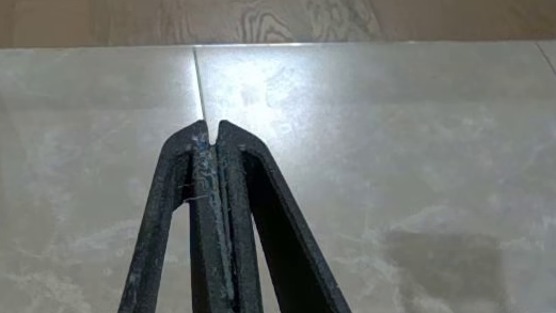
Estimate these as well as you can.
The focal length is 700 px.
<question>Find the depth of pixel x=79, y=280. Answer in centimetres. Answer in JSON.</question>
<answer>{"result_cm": 86.4}</answer>
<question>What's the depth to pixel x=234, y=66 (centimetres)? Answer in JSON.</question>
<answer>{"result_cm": 120.2}</answer>
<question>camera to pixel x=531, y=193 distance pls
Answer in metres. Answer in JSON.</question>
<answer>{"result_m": 1.107}</answer>
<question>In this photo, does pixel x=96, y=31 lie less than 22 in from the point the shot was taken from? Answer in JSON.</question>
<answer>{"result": false}</answer>
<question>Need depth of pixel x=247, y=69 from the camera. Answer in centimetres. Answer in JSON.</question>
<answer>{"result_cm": 120.3}</answer>
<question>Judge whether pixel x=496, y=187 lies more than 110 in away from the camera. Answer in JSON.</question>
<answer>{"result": false}</answer>
